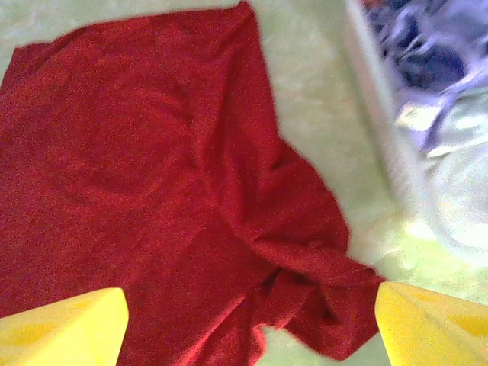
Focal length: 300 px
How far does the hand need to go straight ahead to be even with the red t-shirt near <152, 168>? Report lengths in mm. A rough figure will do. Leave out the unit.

248

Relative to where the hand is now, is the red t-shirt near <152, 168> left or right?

left

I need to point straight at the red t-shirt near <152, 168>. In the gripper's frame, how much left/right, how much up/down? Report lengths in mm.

left 109, down 56

